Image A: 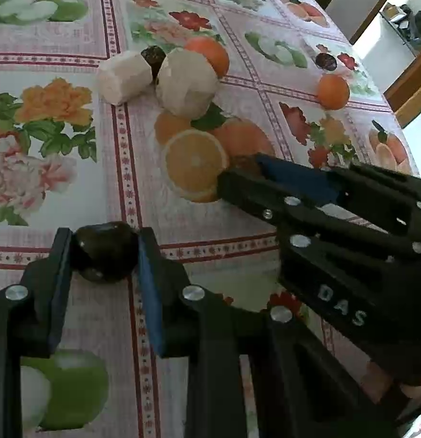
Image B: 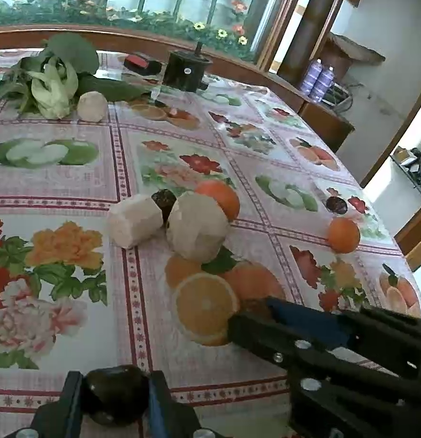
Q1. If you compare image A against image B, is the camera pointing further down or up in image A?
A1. Down.

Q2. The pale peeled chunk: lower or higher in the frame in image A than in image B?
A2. Higher.

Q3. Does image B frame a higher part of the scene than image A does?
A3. Yes.

